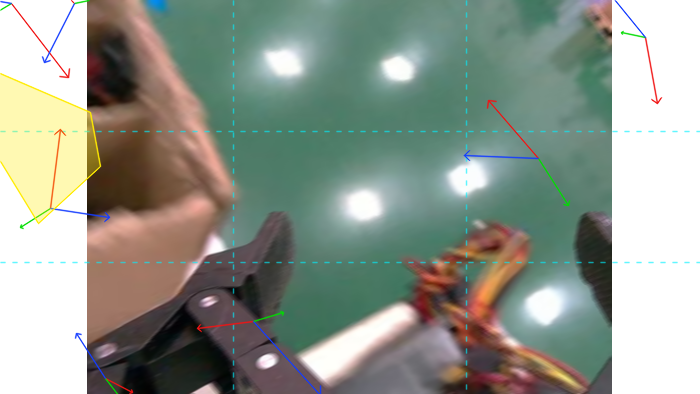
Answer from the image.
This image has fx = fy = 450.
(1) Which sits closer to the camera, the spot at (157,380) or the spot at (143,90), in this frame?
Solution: the spot at (157,380)
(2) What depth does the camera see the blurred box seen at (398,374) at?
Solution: 31.3 cm
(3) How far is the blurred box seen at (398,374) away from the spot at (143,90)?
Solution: 25.8 cm
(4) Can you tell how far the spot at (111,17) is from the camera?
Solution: 32.2 cm
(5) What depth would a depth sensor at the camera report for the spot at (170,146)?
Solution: 30.2 cm
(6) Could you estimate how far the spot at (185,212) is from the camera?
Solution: 26.1 cm
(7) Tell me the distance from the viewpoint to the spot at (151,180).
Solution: 32.7 cm
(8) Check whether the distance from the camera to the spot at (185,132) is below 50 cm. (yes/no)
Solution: yes
